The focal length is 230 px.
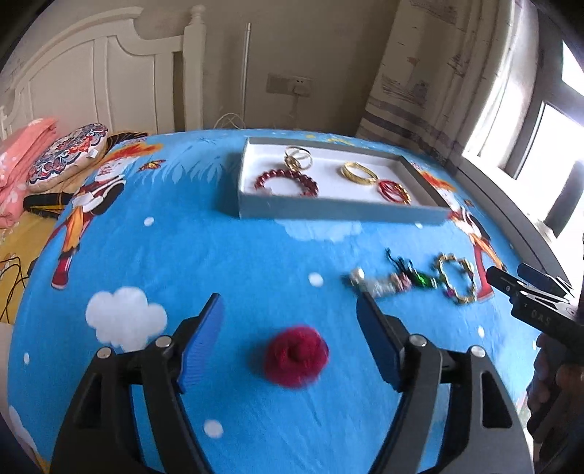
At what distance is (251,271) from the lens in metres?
0.195

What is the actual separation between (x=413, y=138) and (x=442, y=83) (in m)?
0.233

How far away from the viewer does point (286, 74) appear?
72.8 cm

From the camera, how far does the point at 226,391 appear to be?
122 mm

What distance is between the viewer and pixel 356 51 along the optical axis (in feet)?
2.177

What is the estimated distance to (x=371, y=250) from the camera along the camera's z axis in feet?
0.760

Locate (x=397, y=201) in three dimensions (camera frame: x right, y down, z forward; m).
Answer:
(0.153, -0.056, 0.296)

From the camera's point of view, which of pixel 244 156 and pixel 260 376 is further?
pixel 244 156

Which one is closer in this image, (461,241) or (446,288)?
(446,288)

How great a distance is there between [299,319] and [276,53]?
933mm

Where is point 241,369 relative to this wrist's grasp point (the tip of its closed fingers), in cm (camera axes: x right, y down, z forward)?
(-3.4, 5.5, 0.5)

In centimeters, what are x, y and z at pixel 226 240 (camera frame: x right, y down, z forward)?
(-6.3, 0.1, 21.6)

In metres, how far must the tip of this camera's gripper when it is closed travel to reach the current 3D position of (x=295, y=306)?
0.050

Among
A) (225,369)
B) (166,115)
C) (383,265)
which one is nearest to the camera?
(225,369)

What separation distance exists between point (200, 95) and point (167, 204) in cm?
72.5

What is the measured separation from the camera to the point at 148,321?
0.478ft

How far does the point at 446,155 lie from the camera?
1.562 ft

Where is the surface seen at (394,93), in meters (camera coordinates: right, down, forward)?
(0.334, -0.473, 0.555)

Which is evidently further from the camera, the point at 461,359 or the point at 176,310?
the point at 176,310

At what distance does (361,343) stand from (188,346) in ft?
0.443

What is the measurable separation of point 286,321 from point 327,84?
954 mm

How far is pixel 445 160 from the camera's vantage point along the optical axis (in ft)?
1.599

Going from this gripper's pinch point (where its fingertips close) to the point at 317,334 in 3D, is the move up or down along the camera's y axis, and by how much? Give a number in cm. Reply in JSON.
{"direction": "down", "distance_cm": 3.1}

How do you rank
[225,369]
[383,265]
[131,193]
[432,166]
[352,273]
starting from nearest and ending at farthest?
[225,369] < [352,273] < [383,265] < [131,193] < [432,166]

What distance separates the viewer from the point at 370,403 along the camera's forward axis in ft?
0.406

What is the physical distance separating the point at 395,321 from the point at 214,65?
38.49 inches

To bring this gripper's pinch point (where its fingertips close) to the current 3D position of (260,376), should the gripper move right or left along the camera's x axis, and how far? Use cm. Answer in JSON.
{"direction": "left", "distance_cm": 2.1}
